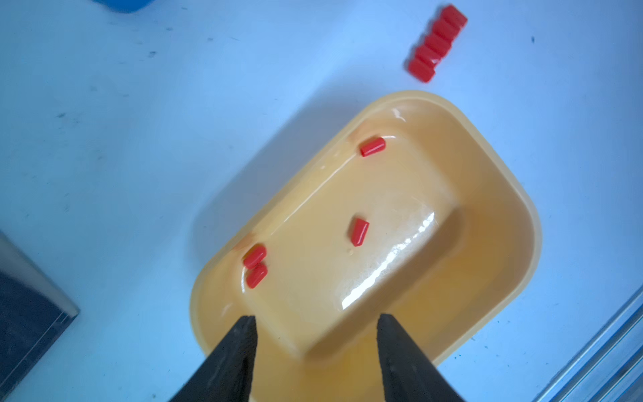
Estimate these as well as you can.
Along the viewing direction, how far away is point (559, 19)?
About 20.4 centimetres

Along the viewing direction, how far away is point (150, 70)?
About 22.0 centimetres

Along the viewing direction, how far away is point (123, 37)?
About 21.8 centimetres

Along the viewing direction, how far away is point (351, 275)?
About 22.5 centimetres

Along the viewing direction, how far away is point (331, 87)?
About 21.5 centimetres

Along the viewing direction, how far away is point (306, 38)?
About 21.3 centimetres

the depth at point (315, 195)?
About 22.1 centimetres

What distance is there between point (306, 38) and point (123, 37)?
About 17.8 centimetres

